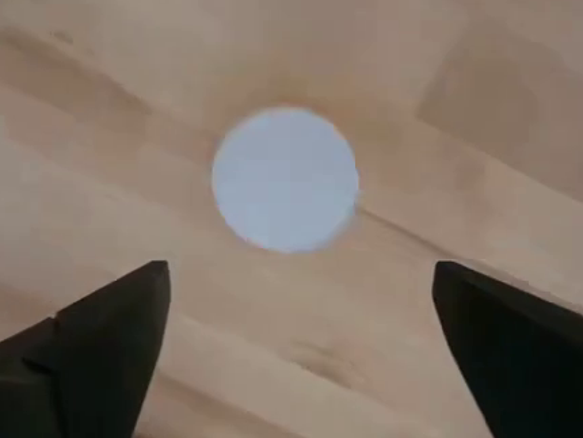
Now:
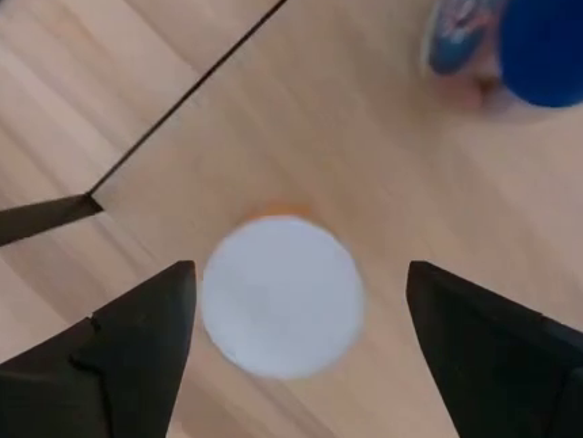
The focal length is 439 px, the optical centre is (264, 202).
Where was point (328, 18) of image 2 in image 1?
out of view
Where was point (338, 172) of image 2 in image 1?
out of view
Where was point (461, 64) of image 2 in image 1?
out of view
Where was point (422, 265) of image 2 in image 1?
on the gripper
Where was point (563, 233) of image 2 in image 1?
out of view
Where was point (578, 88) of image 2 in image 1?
out of view
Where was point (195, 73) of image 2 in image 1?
out of view
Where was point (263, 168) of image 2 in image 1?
out of view
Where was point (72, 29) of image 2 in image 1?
out of view
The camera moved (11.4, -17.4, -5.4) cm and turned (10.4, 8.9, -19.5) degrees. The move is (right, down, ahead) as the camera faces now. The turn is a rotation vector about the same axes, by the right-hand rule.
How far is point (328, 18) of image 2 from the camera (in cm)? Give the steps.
In image 1: out of view, so can't triangulate
Depth ≈ 17.8 cm
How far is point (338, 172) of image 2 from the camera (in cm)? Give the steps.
In image 1: out of view, so can't triangulate
Depth ≈ 18.4 cm
